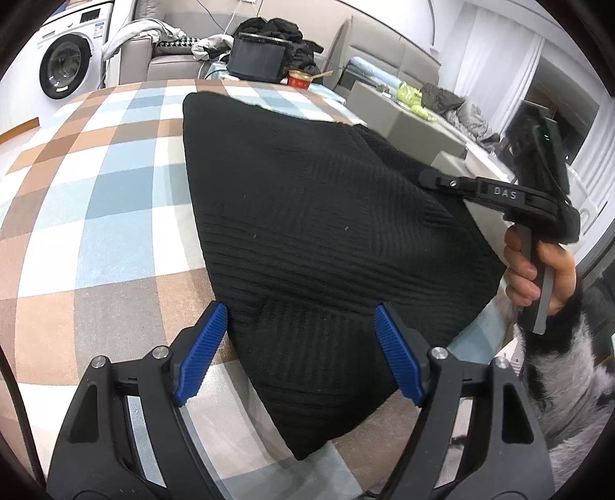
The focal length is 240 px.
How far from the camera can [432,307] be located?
0.15m

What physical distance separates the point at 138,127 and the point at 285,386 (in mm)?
314

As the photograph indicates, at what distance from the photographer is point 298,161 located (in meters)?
0.21

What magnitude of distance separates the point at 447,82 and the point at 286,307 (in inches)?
173.17

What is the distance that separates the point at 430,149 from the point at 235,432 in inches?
38.21

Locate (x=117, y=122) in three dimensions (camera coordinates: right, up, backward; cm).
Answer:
(-24.9, 16.7, -22.3)

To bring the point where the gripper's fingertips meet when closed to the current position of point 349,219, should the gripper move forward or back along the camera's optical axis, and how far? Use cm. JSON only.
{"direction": "forward", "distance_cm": 4.4}

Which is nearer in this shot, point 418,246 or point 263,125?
point 418,246

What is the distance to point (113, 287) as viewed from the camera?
0.11 m

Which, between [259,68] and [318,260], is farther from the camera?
[259,68]

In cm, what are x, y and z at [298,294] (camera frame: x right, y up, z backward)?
(0.0, -2.8, -12.6)

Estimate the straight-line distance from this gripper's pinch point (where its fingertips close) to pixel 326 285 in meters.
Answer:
0.02

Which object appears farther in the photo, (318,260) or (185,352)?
(318,260)

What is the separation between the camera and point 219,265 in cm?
12.6

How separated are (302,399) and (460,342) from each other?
0.15 m

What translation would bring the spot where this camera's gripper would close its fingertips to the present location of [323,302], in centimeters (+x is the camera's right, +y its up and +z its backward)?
(1.4, 0.2, 0.2)

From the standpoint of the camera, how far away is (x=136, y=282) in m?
0.12

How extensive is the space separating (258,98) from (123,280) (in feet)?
1.45

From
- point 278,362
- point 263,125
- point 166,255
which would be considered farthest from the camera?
point 263,125

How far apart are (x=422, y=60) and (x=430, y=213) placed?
359.3 cm

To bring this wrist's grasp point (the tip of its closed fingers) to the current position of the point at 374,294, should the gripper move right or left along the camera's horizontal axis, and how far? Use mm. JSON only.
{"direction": "right", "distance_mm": 47}

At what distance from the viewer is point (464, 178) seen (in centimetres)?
19.7

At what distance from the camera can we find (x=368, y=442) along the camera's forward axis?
0.09 m

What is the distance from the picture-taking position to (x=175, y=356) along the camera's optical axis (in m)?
0.07

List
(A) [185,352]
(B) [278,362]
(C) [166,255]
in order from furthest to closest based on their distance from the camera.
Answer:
(C) [166,255]
(B) [278,362]
(A) [185,352]

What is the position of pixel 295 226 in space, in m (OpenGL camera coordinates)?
(-0.002, 0.011, -0.157)

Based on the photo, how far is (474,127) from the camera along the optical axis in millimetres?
1661
